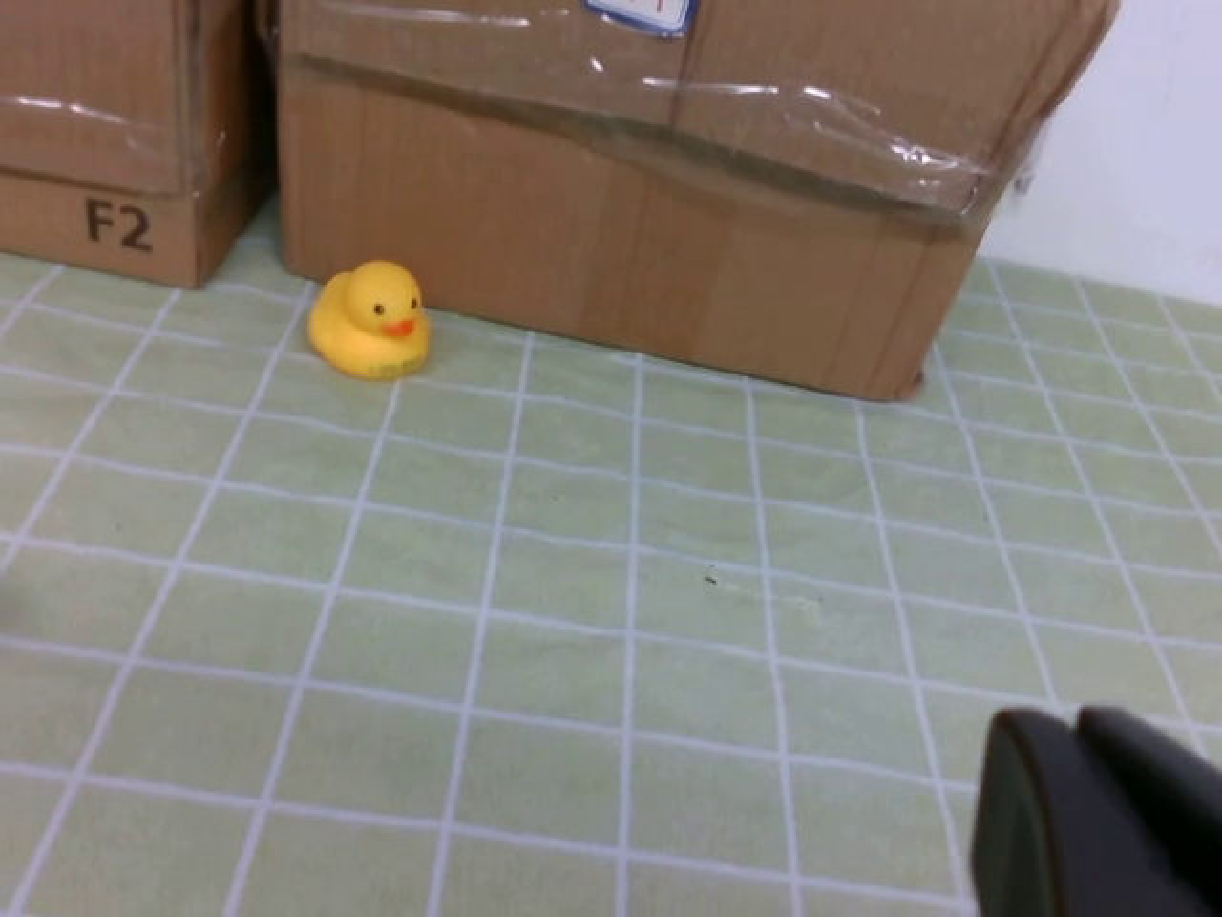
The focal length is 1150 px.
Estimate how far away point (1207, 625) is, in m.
0.438
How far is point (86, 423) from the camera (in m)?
0.404
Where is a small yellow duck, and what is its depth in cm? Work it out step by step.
Location: (367, 319)
Edge pixels: (311, 343), (421, 307)
Size in pixels = sqrt((421 - 311)**2 + (343 - 307)**2) = 116 px
Physical size ~ 4.7 cm
Depth = focal length * physical size / size in pixels = 1150 * 4.7 / 116 = 46.6 cm
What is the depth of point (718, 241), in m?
0.463
